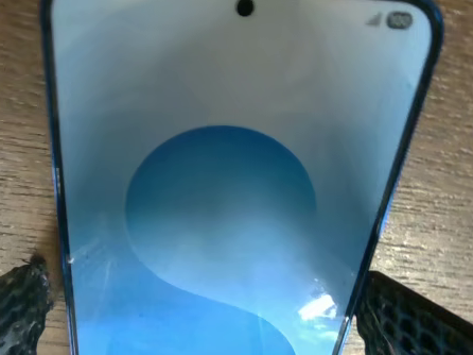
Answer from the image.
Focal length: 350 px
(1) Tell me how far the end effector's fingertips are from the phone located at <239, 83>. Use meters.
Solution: 0.06
